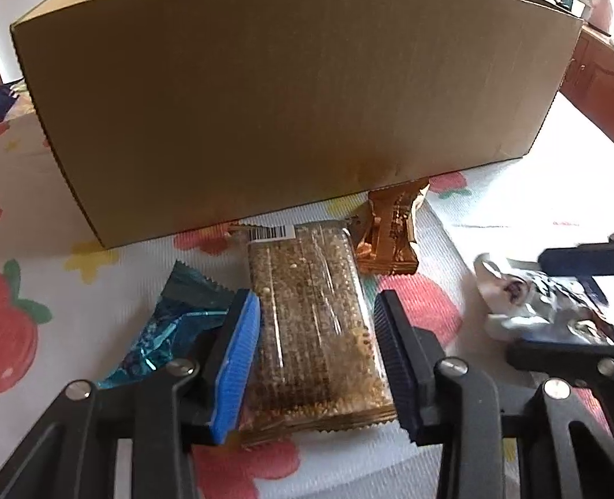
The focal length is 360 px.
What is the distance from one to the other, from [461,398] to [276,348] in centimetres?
6.9

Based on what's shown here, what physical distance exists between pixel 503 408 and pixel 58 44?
16.6cm

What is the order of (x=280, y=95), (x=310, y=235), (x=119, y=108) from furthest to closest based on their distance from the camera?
1. (x=310, y=235)
2. (x=280, y=95)
3. (x=119, y=108)

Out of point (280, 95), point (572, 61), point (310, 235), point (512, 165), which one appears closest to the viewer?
point (280, 95)

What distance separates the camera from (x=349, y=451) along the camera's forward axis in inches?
4.65

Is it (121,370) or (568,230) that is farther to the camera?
(568,230)

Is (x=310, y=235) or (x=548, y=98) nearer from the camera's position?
(x=310, y=235)

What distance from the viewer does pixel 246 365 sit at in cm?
10.0

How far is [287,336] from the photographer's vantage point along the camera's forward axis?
0.409 feet

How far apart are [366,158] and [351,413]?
12.4 centimetres

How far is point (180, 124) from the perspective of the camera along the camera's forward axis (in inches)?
4.95

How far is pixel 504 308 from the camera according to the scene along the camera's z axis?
5.64 inches

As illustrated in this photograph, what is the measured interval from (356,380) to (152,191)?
11.6 centimetres

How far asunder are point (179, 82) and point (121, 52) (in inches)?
0.99

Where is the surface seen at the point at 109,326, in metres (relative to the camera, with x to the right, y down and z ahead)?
(-0.090, 0.037, 0.142)

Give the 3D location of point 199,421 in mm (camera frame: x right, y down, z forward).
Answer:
(-23, 38, 69)

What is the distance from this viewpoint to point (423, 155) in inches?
7.60

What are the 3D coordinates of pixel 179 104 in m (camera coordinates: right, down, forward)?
(-0.048, -0.053, 0.119)

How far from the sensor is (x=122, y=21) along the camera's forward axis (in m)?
0.085

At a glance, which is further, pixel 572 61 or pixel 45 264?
pixel 572 61

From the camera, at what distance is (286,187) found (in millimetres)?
176

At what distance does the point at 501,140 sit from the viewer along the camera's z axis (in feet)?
0.683
